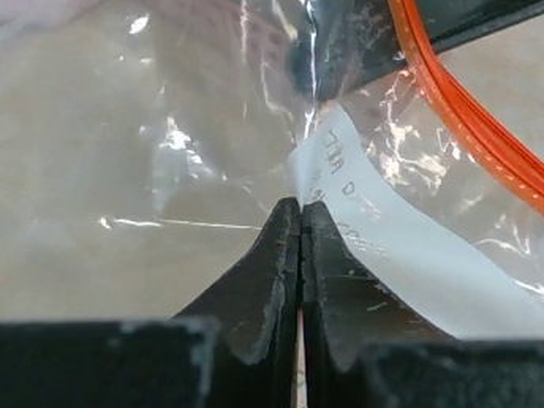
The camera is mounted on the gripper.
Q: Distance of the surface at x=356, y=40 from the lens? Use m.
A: 0.171 metres
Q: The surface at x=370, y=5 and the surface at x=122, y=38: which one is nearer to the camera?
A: the surface at x=370, y=5
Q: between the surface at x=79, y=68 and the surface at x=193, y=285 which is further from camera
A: the surface at x=79, y=68
